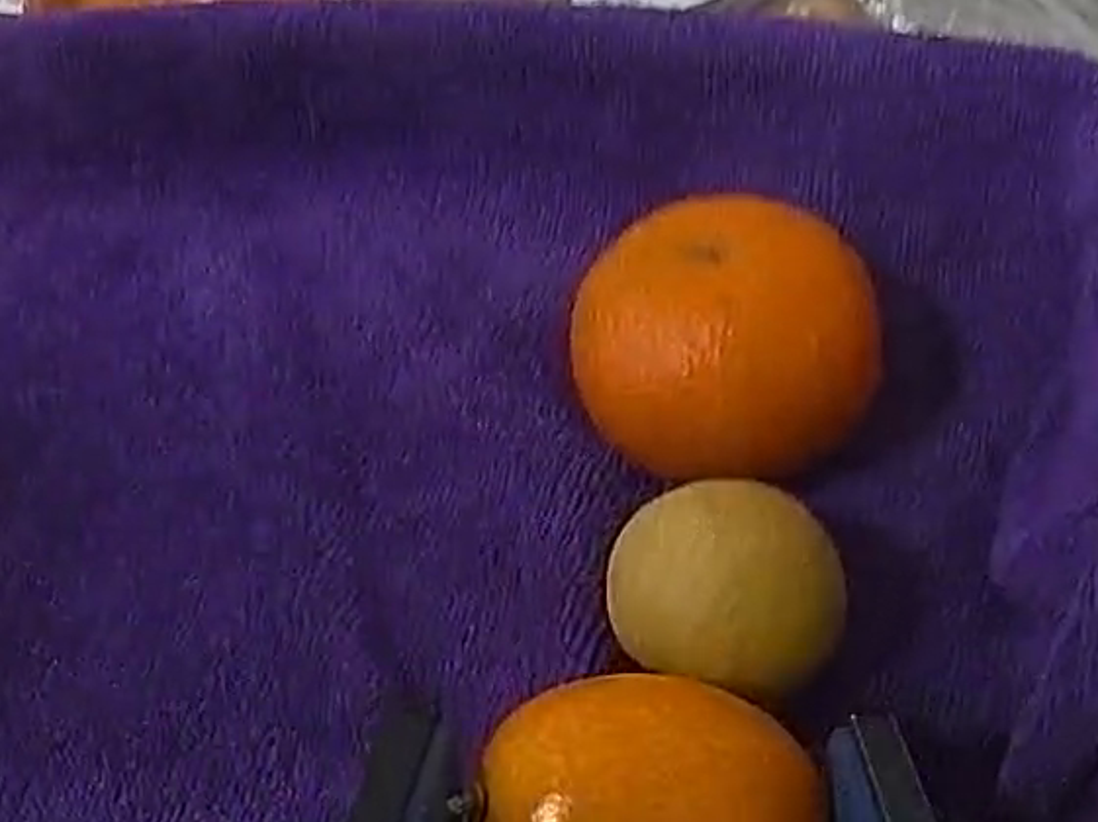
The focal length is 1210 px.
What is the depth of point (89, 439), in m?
0.18
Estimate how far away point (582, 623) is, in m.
0.15
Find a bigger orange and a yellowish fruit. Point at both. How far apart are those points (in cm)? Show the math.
Bigger orange: pixel (721, 321), depth ≈ 14.8 cm
Yellowish fruit: pixel (721, 578), depth ≈ 12.8 cm
Gap across the image ≈ 2.9 cm
Depth gap = 14.8 - 12.8 = 2.0 cm
Total distance = √(gap across the image² + depth gap²) = √(2.9² + 2.0²) = 3.5 cm
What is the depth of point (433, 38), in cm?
19.3
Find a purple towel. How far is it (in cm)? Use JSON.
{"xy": [134, 419], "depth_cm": 17.9}
